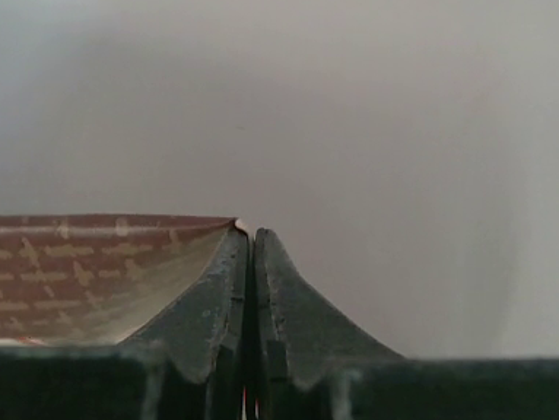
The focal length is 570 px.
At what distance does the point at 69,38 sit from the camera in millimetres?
590

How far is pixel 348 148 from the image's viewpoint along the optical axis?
0.538 meters

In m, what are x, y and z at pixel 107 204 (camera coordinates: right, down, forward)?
(-0.162, -0.005, 0.532)

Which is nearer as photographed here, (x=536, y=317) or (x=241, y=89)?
(x=536, y=317)

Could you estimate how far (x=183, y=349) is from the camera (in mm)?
76

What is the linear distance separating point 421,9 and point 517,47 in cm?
10.2

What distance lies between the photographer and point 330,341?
7.9 centimetres

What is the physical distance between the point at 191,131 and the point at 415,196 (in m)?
0.220

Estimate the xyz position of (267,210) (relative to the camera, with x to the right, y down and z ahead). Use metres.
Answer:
(-0.011, 0.000, 0.524)

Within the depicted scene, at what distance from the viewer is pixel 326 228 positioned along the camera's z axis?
51.6 cm

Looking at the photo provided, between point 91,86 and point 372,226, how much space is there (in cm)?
31.5

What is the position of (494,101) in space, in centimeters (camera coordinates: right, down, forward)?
(20.5, -10.5, 54.7)

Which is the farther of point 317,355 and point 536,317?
point 536,317

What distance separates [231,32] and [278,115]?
0.110m

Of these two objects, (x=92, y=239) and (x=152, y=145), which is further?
(x=152, y=145)

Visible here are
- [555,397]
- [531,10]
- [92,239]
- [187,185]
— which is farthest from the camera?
[531,10]

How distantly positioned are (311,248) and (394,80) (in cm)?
18.8

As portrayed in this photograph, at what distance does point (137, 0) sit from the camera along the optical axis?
0.600 m

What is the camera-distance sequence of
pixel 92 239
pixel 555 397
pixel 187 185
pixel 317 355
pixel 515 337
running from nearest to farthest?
pixel 555 397, pixel 317 355, pixel 92 239, pixel 515 337, pixel 187 185

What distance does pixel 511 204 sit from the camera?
1.694 feet

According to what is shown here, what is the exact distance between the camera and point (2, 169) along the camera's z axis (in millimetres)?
547

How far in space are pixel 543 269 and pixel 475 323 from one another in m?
0.077

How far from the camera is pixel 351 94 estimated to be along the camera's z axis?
55.5cm
